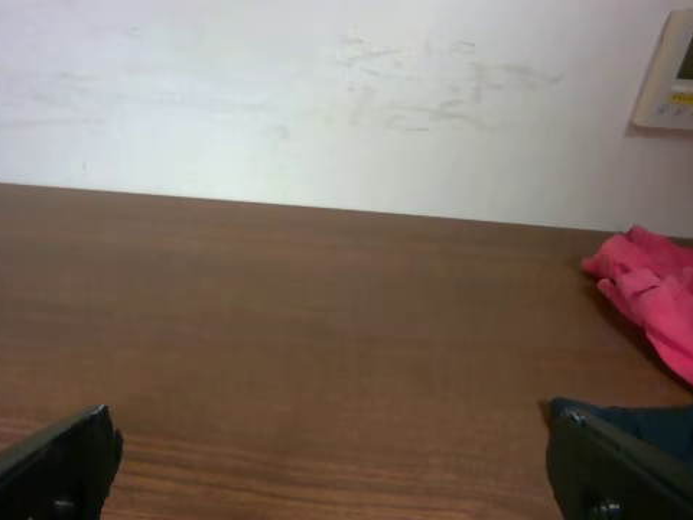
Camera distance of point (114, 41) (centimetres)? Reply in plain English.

From where the picture was taken, point (114, 41) is about 53.3 cm away.

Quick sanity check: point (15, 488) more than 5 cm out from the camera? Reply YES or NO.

YES.

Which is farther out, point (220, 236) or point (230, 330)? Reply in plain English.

In this photo, of point (220, 236) and point (230, 330), the more distant one is point (220, 236).

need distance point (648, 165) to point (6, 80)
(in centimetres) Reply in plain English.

The 3D distance between point (648, 165) and point (6, 80) comes to 80.7 cm.

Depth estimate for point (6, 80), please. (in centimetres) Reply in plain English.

In this image, the depth of point (6, 80) is roughly 55.4 cm.

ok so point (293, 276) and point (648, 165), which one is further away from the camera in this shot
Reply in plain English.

Measured from the camera, the farther of point (293, 276) and point (648, 165) is point (648, 165).

